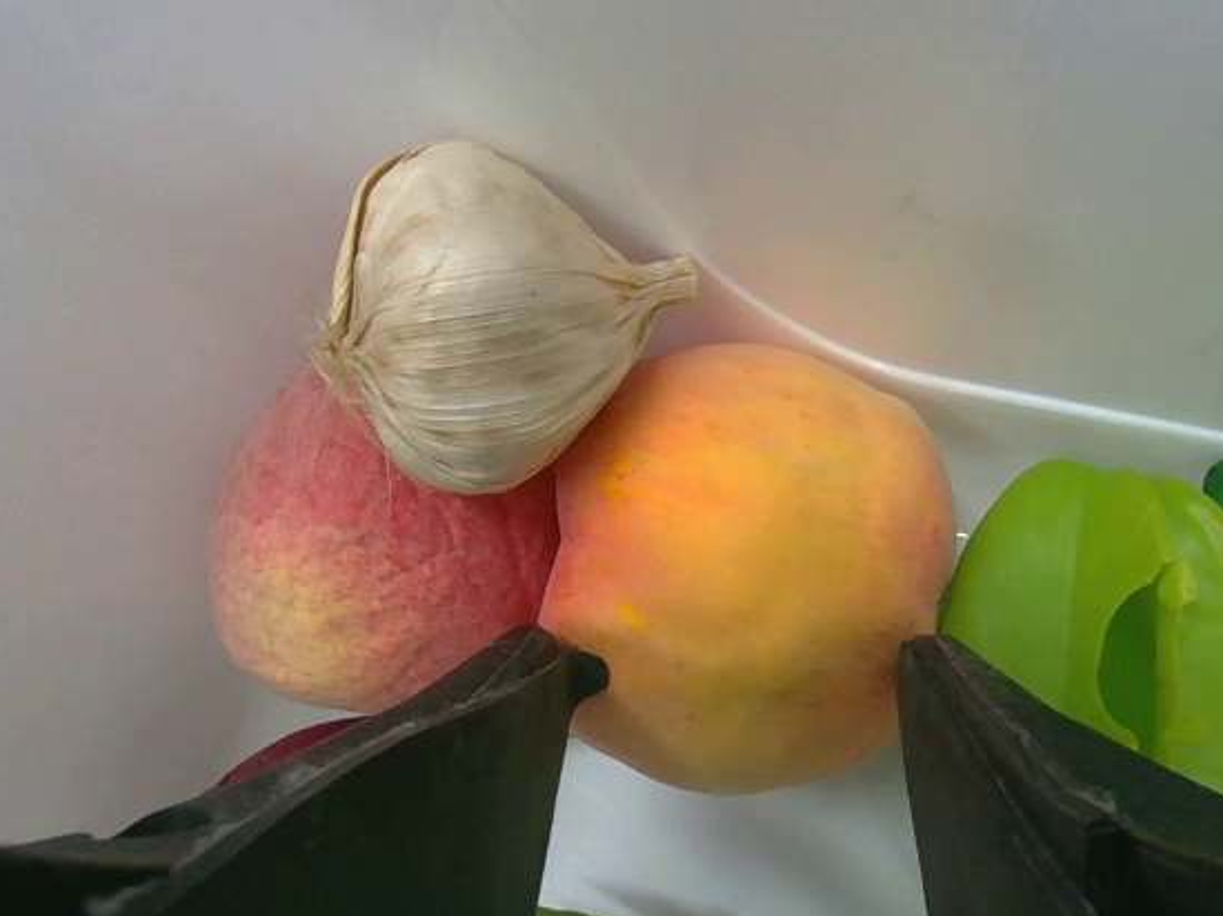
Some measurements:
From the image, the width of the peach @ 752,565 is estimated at six centimetres.
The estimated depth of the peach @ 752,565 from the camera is fourteen centimetres.
